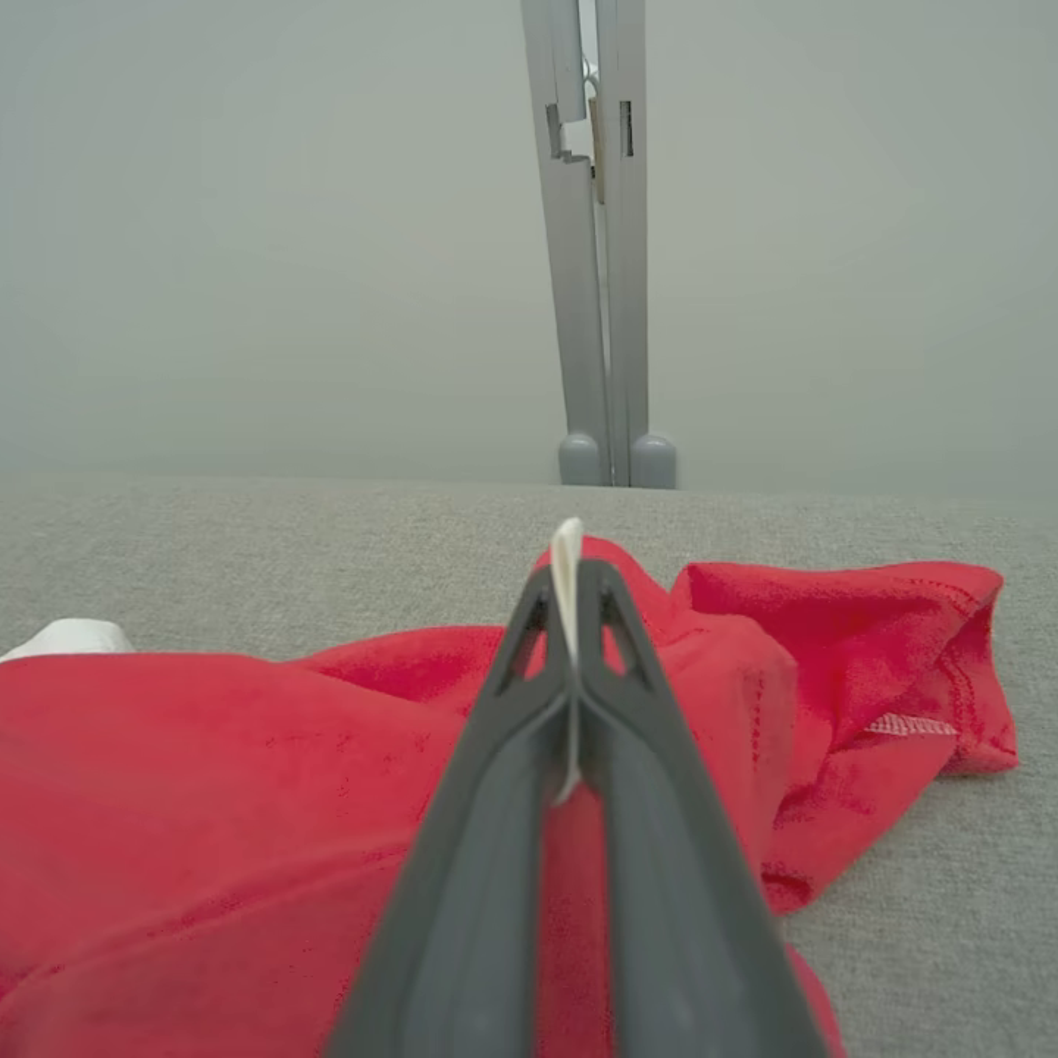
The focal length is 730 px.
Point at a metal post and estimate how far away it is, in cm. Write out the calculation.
Position in the image: (594, 234)
Edge pixels: (547, 248), (648, 241)
Apparent size = sqrt((648 - 547)^2 + (248 - 241)^2) = 101 px
Actual size: about 7.7 cm
Depth = focal length * actual size / apparent size = 730 * 7.7 / 101 = 55.7 cm
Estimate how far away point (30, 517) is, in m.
0.387
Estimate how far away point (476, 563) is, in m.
0.312
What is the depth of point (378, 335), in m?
0.640
